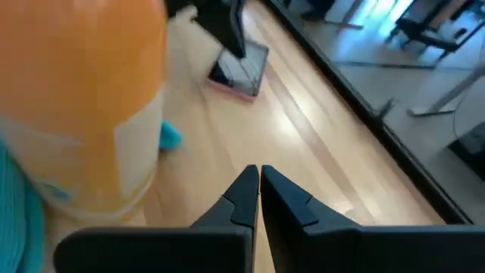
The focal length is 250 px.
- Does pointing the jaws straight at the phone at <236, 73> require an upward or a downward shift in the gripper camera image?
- Up.
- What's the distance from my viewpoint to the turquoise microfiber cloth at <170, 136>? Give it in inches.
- Roughly 9.6 in.
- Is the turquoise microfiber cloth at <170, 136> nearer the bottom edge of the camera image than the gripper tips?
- No.
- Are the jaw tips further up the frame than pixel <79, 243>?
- Yes.
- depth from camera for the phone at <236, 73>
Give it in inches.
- Roughly 14.4 in.
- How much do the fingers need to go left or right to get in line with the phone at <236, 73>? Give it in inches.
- Left 0.8 in.
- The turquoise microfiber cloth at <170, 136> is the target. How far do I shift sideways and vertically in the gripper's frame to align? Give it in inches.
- Left 3.2 in and down 1.2 in.
